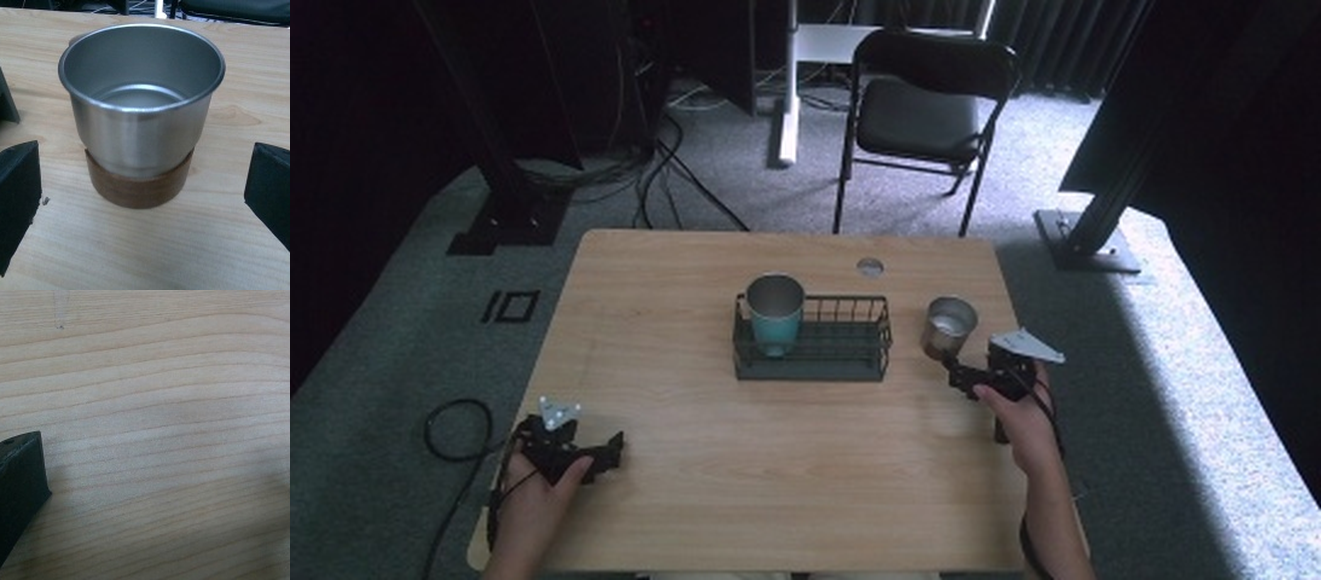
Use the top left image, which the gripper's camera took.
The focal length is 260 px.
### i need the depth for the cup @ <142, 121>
around 10.8 cm

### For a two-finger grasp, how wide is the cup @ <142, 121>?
around 7.0 cm

